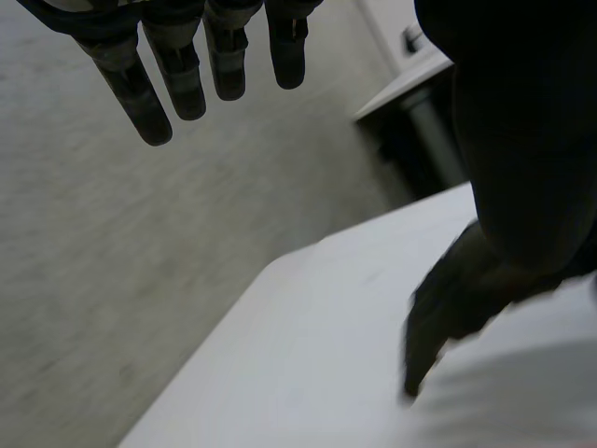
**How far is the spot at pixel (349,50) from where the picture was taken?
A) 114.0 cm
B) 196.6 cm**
B

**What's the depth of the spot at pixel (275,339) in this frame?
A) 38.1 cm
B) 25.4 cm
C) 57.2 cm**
C

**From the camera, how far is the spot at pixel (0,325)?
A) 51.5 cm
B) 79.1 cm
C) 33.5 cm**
A

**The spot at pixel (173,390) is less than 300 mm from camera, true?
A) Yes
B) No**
B

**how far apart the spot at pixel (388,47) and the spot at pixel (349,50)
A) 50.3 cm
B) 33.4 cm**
A

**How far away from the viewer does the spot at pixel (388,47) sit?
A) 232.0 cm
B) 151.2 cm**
A

